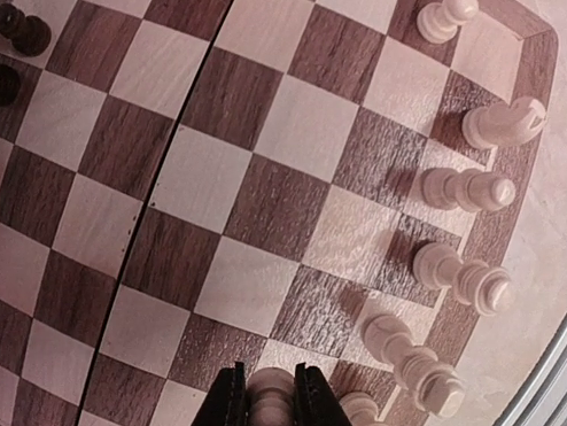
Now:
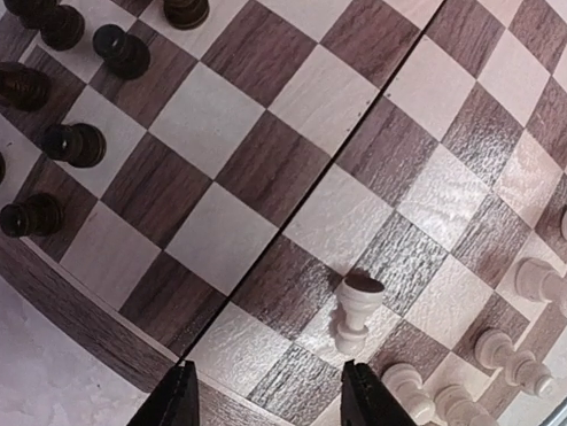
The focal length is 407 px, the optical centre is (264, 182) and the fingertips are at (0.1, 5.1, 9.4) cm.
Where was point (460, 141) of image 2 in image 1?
[246, 228]
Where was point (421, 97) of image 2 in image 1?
[189, 193]
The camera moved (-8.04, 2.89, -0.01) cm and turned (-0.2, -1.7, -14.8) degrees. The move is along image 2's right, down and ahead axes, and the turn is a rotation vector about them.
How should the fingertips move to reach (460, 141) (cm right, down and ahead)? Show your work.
In image 1: (246, 228)
Lens distortion: too large to triangulate
Depth by eye ≈ 14.2 cm
Right of the camera ≈ 7.5 cm
Down from the camera ≈ -1.5 cm
Offset = (right, down, depth) − fingertips = (7.5, -1.5, 14.2) − (0.1, 5.1, 9.4) = (7.4, -6.6, 4.8) cm
If I closed now, would that point be between the fingertips? no
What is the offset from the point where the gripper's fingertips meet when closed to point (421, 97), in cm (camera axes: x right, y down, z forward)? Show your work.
In image 1: (189, 193)
Lens distortion: noticeable, but triangulation still works here
Without the rotation = (189, 193) rotated by (0.2, 1.7, 14.8) degrees = (201, 174)
Shift in x = 201 − 421 = -220 px
Pixels from centre = 201 − 264 = -63 px
Depth = (focal length × move right − pixels from centre × move ahead) / shift = (407 × (-8.04) − (-63) × (-0.01)) / (-220) = (-3272.28 − 0.63) / (-220) = -3272.91 / (-220) = 14.9 cm
Right of the camera ≈ 6.2 cm
Down from the camera ≈ -3.3 cm
Offset = (right, down, depth) − fingertips = (6.2, -3.3, 14.9) − (0.1, 5.1, 9.4) = (6.1, -8.4, 5.5) cm
If I closed now, would that point be between the fingertips? no
